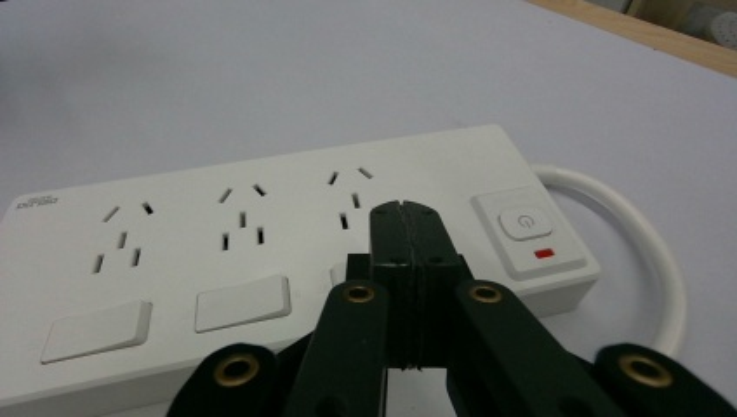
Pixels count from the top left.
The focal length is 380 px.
[request] Starting at the power button at (525,223) in the picture, which horizontal direction leads toward the power strip, left or right?
[reply] Left
[request] Starting at the power strip and applying the offset to the power button at (525,223) twice, on which side of the power button at (525,223) do you land, left or right?
[reply] Right
